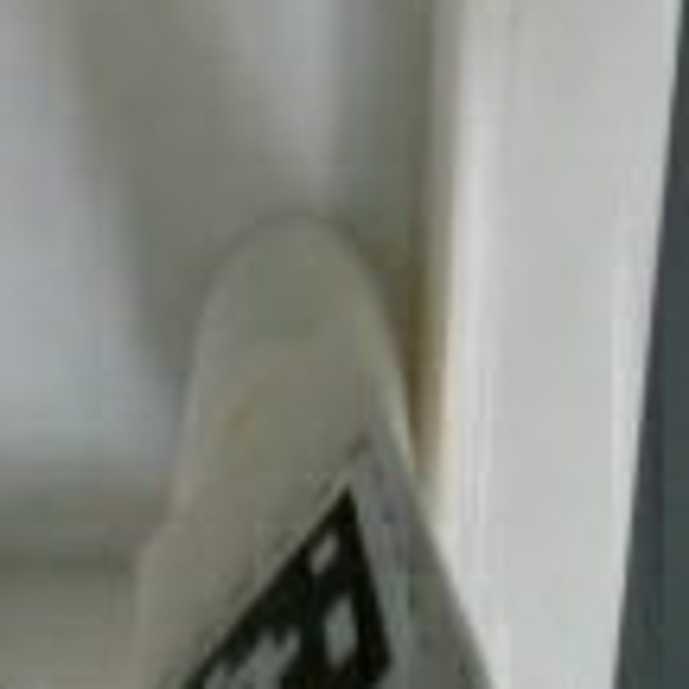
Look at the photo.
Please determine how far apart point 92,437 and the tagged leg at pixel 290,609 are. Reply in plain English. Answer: approx 7.2 cm
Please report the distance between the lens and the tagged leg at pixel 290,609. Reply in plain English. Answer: Somewhere near 9.7 cm.
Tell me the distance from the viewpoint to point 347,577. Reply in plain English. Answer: Its depth is about 9.4 cm.
